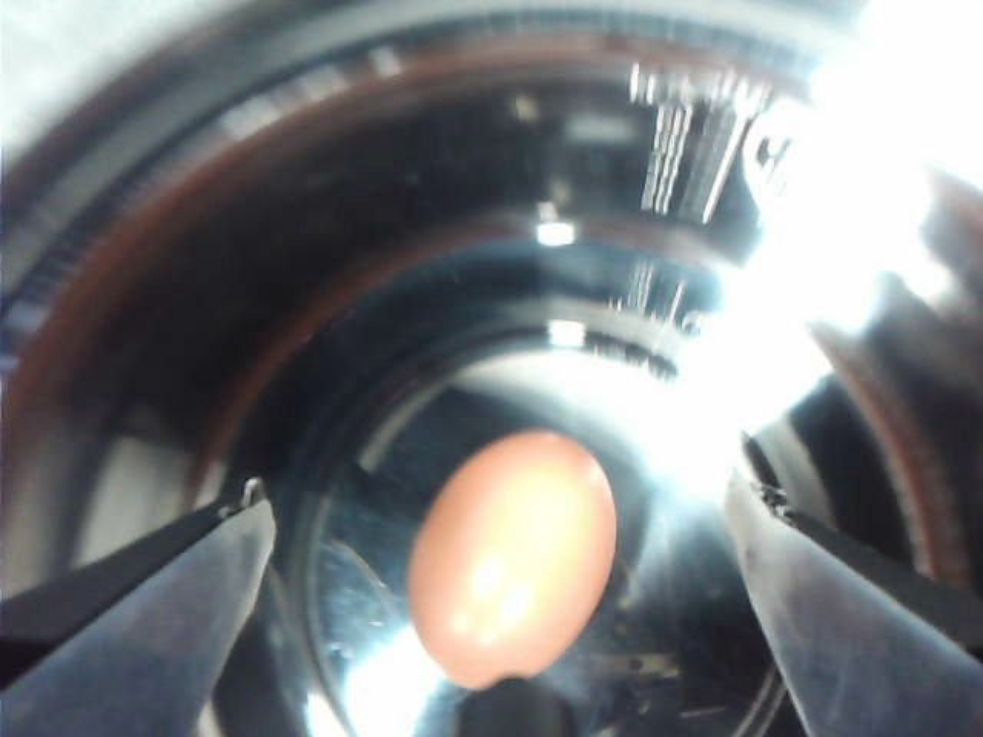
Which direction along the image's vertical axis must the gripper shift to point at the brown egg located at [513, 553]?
down

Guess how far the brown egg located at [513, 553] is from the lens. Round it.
14 cm

